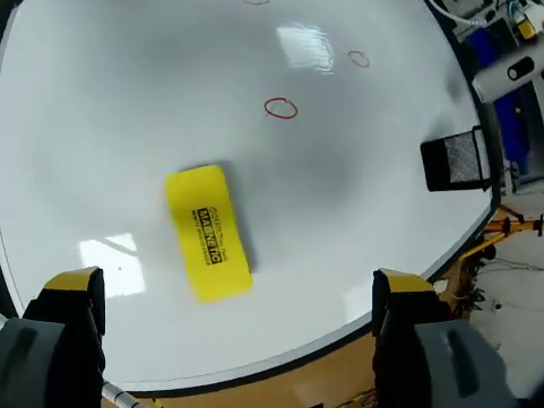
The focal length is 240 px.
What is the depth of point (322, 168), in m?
0.234
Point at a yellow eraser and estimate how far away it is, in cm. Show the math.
Position in the image: (196, 192)
Edge pixels: (179, 241), (236, 225)
Apparent size = sqrt((236 - 179)^2 + (241 - 225)^2) = 59 px
True size ≈ 4.7 cm
Distance from the camera = focal length * true size / apparent size = 240 * 4.7 / 59 = 19.1 cm
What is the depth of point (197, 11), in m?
0.233
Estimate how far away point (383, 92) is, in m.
0.266
